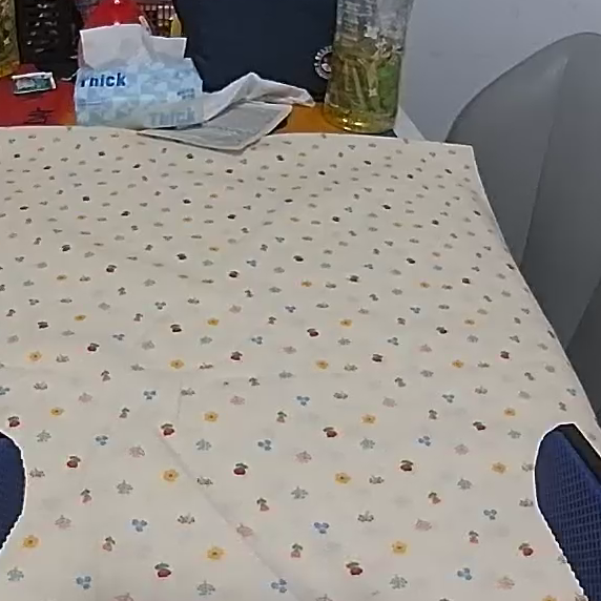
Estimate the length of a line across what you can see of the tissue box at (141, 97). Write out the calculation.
Real size ≈ 13.6 cm
Edges: (74, 103), (201, 92)
Apparent size = √((201 - 74)² + (103 - 92)²) = 127 px
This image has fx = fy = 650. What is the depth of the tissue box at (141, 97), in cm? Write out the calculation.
Distance = focal length · real size / apparent size = 650 · 13.6 / 127 = 69.6 cm
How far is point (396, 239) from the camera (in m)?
0.534
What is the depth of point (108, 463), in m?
0.318
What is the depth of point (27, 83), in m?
0.808
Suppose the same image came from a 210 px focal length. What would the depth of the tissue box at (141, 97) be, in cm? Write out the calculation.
Distance = focal length · real size / apparent size = 210 · 13.6 / 127 = 22.5 cm
